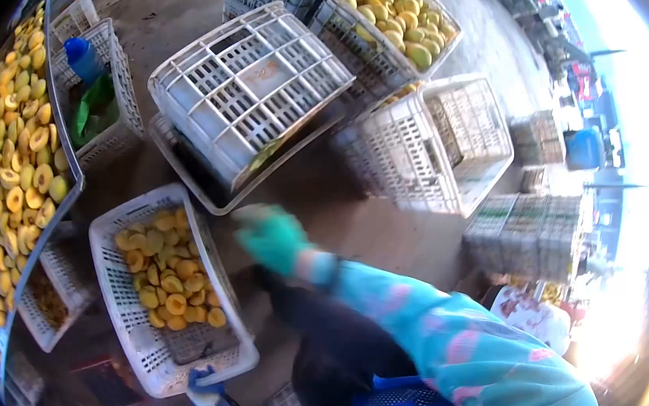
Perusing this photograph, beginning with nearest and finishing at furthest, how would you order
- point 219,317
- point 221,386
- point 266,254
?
point 266,254 < point 221,386 < point 219,317

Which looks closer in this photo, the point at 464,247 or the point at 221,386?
the point at 221,386

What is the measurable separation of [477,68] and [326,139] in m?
1.89

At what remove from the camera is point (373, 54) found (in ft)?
1.84

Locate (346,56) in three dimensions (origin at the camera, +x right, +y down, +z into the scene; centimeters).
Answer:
(6.4, -43.2, 61.9)

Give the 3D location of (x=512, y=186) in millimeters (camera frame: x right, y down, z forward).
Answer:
(1843, -191, 1858)

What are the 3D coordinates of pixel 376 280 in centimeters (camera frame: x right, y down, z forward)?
(7.0, 10.2, 30.6)

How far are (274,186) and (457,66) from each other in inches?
66.82

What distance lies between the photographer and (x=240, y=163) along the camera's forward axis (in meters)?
0.39

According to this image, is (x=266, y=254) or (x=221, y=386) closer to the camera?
(x=266, y=254)

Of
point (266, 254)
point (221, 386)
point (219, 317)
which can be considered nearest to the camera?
point (266, 254)

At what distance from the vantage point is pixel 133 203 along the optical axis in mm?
526

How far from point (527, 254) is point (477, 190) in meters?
0.79

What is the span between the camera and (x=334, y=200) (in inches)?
43.31

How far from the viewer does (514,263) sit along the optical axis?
108.2cm

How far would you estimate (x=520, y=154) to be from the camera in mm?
1882

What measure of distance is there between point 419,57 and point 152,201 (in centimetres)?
84.4

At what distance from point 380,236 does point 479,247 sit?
80.9cm

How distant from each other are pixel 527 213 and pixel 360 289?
1.50 meters

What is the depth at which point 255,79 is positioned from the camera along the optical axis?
40.2 cm

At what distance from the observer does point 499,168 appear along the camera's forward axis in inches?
27.80

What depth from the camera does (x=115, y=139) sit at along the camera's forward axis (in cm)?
56.9
